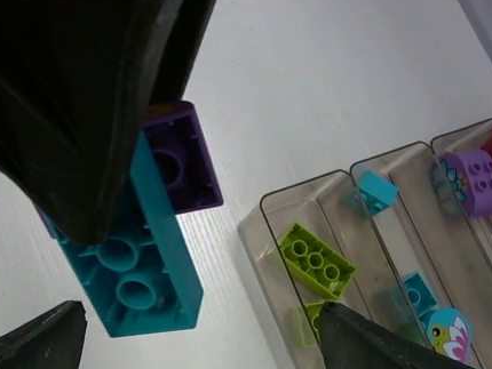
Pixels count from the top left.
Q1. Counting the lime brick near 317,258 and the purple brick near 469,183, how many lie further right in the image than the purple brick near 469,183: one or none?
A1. None.

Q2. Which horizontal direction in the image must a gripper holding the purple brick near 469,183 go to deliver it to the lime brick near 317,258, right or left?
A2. Left.

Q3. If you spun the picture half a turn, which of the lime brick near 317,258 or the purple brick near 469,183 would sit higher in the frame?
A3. The lime brick.

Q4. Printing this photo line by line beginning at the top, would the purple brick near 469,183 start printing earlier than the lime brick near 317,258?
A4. Yes.

